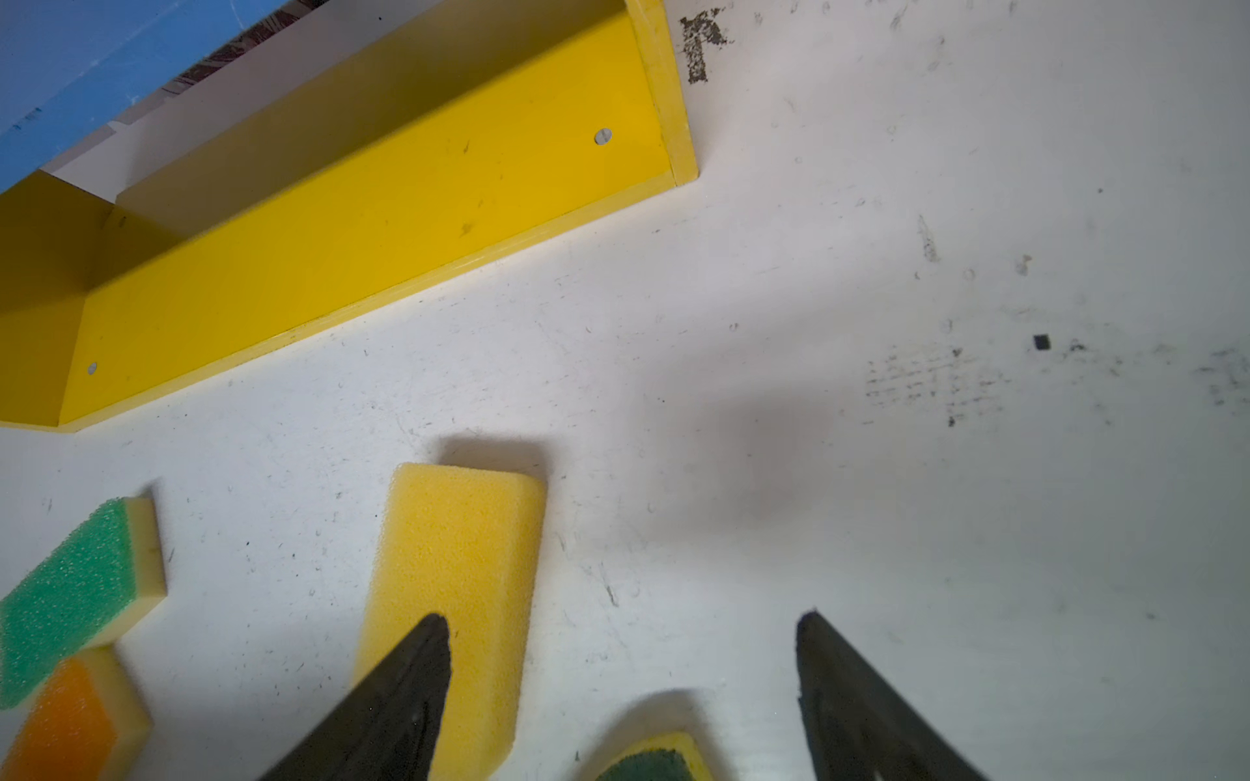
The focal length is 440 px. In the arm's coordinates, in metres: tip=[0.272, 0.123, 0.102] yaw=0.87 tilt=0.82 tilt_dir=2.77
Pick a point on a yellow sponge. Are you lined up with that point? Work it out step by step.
Yellow sponge: at (462, 530)
Spot straight below the gripper: (693, 583)
Offset right in the image ≈ -0.095 m
Offset up in the image ≈ 0.019 m
Image right, in the arm's axes = (cos(yaw), sin(yaw)) = (cos(0.87), sin(0.87)) = (0.645, 0.764)
Image up, in the arm's axes = (-sin(yaw), cos(yaw)) = (-0.764, 0.645)
Move = offset right * image right + offset up * image up = -0.095 * (0.645, 0.764) + 0.019 * (-0.764, 0.645) = (-0.076, -0.060) m
Goal = tip + move = (0.272, 0.123) + (-0.076, -0.060) = (0.196, 0.063) m
Distance to move = sqrt((-0.076)^2 + (-0.060)^2) = 0.097 m
Lined up (within 0.02 m)? 0.097 >= 0.02, so no
